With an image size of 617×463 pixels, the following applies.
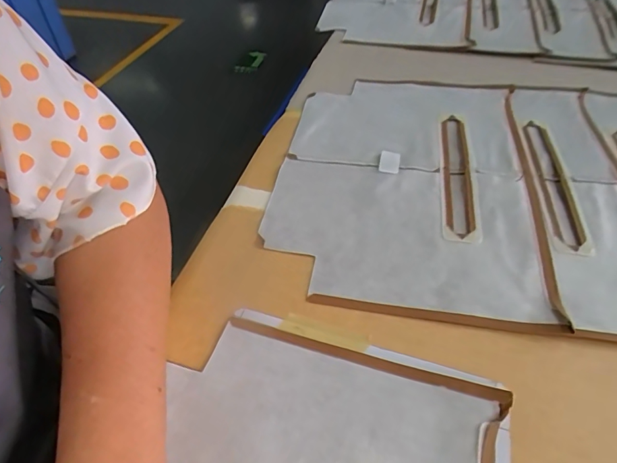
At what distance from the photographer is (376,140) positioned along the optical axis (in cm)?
46.8

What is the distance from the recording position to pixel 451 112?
19.84 inches

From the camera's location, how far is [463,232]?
14.64 inches

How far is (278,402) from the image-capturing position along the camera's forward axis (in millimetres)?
276

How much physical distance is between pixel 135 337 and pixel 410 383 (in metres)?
0.18

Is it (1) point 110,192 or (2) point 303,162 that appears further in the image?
(2) point 303,162

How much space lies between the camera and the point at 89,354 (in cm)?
23.4

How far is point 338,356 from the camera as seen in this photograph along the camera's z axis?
0.30 m

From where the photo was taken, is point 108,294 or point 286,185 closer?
point 108,294

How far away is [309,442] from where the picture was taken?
26.0cm

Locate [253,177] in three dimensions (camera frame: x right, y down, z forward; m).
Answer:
(-0.056, -0.054, 0.427)

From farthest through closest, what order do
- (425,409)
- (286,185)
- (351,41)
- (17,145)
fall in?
(351,41) → (286,185) → (425,409) → (17,145)

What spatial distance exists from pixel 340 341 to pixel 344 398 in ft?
0.13

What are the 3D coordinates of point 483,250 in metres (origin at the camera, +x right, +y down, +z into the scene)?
(0.141, 0.016, 0.355)

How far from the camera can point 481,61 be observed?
585mm

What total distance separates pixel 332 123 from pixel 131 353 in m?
0.35

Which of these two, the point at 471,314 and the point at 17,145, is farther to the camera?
the point at 471,314

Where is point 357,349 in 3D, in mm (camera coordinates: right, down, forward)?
(34, 83, 302)

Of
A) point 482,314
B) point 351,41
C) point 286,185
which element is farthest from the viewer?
point 351,41

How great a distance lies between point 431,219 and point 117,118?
0.864 ft

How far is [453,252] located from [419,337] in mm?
87

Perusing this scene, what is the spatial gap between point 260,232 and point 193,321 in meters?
0.10

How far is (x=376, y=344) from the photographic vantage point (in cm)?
30.5
